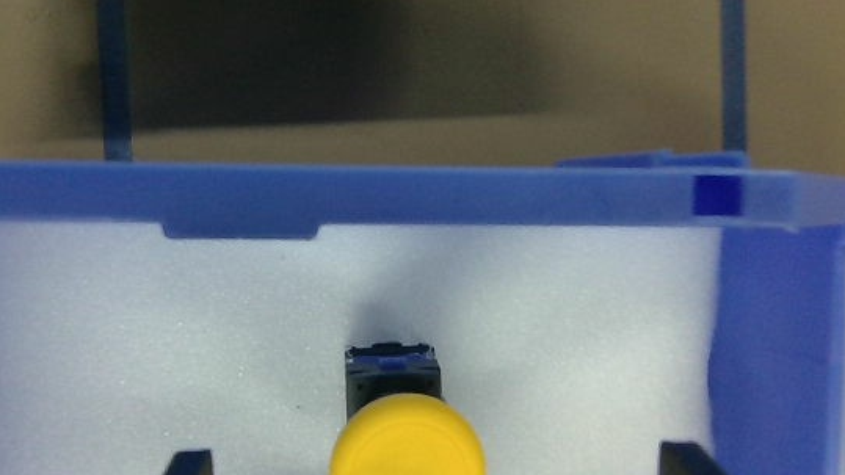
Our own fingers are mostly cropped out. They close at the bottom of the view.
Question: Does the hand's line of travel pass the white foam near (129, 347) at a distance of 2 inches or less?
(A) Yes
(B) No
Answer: B

